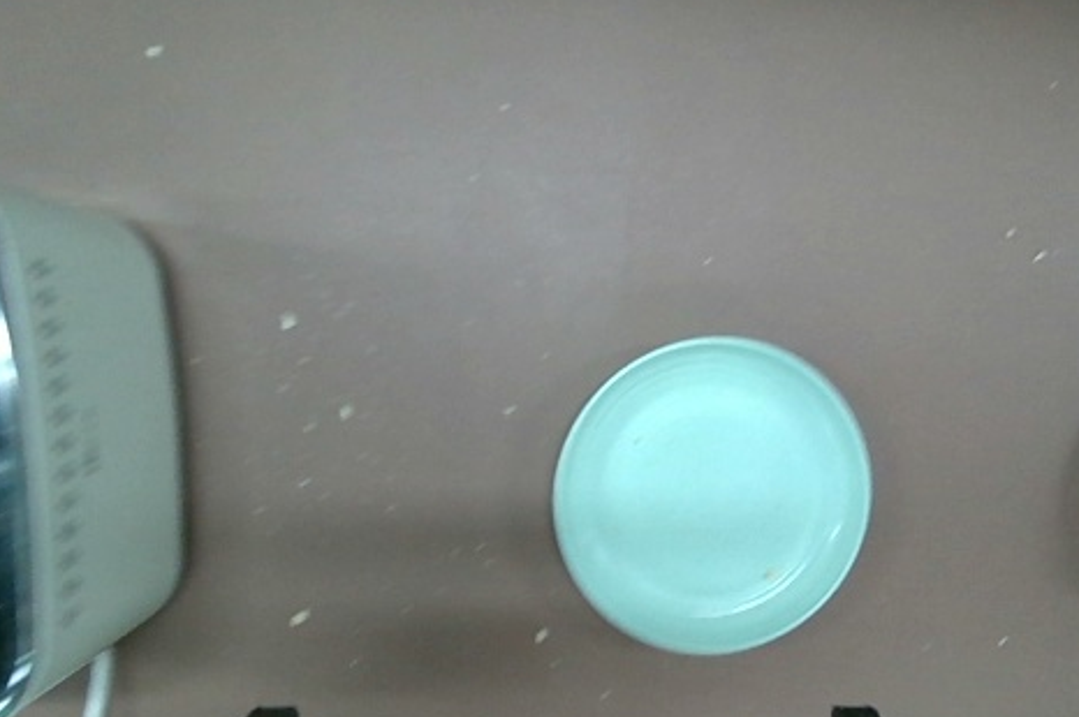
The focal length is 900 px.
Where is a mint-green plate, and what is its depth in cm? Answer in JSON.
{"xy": [714, 470], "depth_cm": 57.2}
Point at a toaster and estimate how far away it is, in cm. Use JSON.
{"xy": [28, 433], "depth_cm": 37.3}
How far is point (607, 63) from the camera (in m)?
0.556
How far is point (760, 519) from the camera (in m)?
0.577
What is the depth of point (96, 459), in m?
0.426
